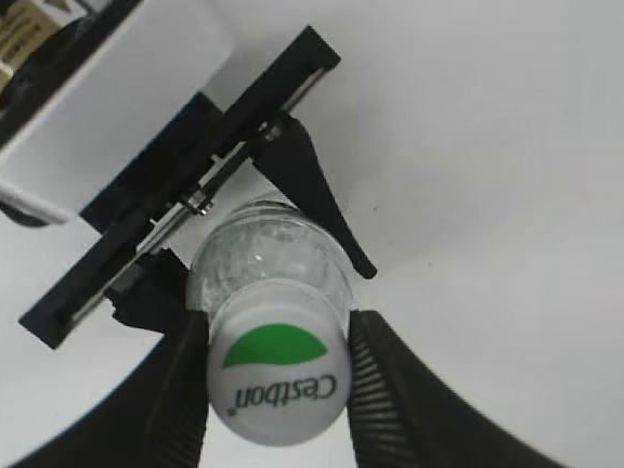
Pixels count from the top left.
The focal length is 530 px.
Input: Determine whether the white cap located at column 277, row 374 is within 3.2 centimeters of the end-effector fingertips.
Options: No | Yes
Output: Yes
